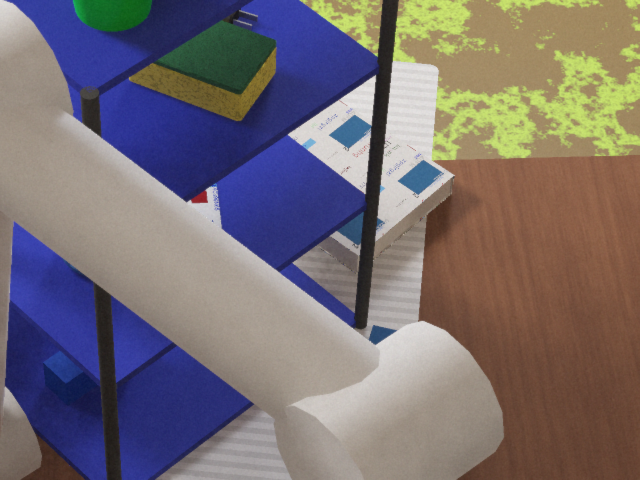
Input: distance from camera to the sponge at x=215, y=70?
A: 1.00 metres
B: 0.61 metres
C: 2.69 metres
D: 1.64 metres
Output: D
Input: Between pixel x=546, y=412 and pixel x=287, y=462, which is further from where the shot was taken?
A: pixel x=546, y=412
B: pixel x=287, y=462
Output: A
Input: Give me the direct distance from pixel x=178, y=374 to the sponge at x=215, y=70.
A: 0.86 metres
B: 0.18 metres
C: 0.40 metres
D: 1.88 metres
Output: C
